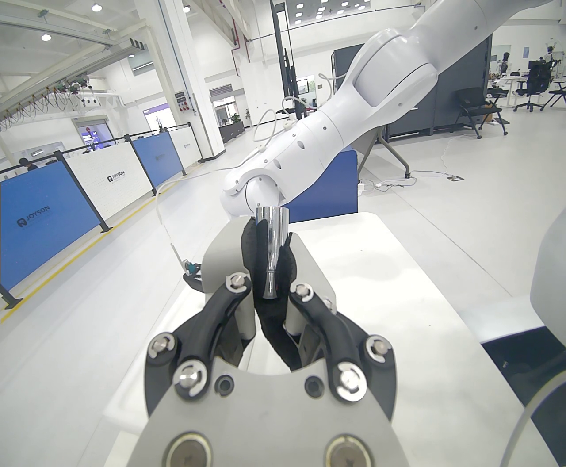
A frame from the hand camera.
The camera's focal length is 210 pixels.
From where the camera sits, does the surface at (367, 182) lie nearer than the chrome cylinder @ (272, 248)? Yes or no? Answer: No
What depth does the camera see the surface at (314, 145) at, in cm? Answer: About 33.9 cm
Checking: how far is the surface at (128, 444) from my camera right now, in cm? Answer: About 28.6 cm
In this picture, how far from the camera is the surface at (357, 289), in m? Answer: About 0.475 m
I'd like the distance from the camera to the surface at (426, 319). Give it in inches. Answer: About 14.8 in
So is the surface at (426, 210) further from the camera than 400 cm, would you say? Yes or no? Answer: No
